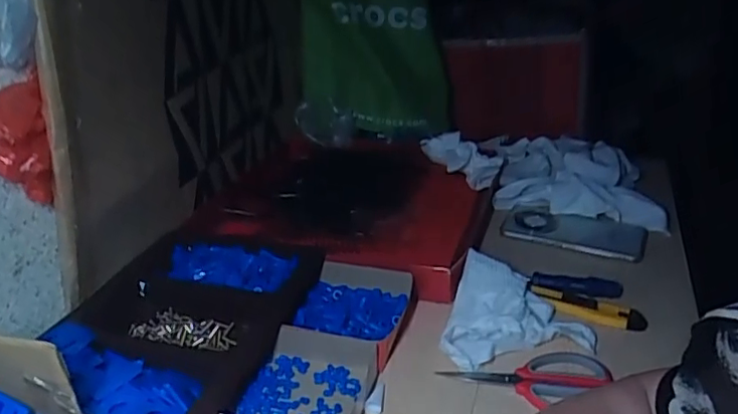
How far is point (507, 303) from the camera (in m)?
0.57
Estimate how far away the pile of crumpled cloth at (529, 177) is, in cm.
89.7
